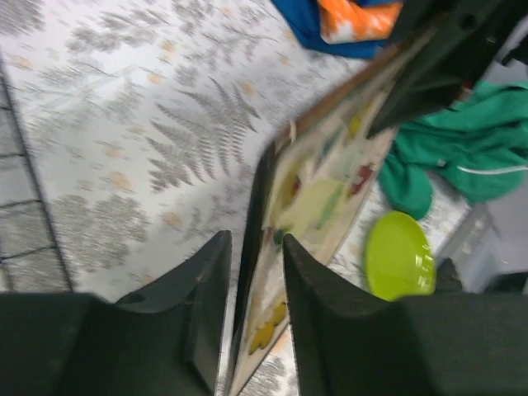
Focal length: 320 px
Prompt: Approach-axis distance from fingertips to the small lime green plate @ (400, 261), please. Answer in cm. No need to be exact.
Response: 15 centimeters

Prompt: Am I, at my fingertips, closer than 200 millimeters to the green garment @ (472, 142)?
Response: no

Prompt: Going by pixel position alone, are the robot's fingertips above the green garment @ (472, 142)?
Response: no

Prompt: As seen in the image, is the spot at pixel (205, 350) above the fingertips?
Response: no

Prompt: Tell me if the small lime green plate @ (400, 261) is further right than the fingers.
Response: yes

